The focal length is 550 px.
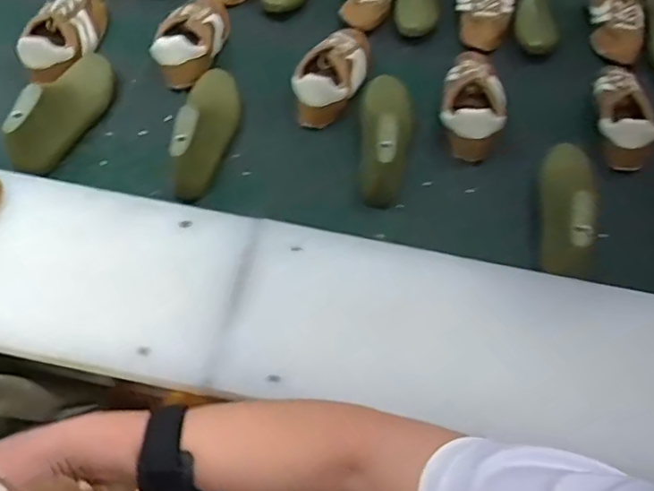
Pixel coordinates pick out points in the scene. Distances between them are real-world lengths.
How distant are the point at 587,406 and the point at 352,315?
342mm

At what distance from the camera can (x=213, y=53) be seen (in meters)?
0.994

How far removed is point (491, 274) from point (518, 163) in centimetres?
24.6

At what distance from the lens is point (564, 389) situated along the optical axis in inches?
30.49

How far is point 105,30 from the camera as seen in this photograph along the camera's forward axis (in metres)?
1.007

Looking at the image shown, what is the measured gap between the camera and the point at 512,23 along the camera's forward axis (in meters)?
1.121

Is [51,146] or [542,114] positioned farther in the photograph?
[542,114]

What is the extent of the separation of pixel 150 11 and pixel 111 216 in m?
0.581

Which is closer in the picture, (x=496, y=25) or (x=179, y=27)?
(x=179, y=27)

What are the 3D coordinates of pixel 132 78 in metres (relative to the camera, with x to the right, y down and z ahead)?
(-0.341, -0.293, 0.958)

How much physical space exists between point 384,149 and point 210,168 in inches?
9.99

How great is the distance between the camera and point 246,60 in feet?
3.715

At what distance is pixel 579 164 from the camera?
2.784ft

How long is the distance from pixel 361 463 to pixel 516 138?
2.213 feet

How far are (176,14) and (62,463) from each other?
867 mm

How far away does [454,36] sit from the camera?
1.134m

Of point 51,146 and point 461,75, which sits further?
point 461,75

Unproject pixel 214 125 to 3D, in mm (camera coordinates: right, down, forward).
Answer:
(-169, -179, 822)

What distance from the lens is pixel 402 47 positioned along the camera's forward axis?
1.053 metres

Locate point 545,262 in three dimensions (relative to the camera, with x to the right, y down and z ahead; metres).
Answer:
(0.339, 0.027, 0.871)

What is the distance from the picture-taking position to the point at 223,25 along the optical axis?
1.021 m

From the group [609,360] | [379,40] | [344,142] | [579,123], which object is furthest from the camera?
[379,40]

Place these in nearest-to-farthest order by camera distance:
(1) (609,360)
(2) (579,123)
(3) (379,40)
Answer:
1. (1) (609,360)
2. (2) (579,123)
3. (3) (379,40)
